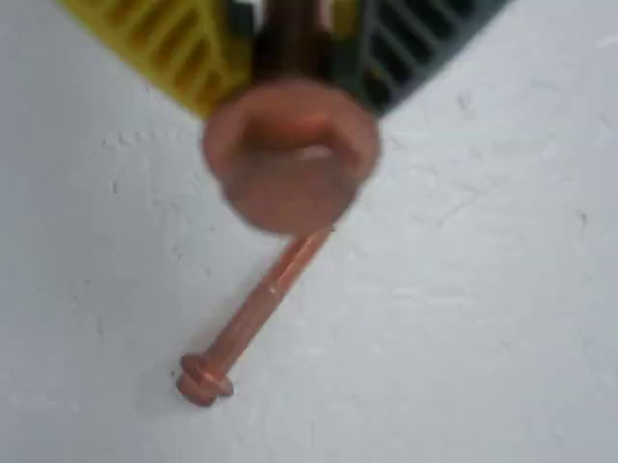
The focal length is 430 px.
**Question:** Say the depth of point <613, 412>.
**Answer:** 0.219m.

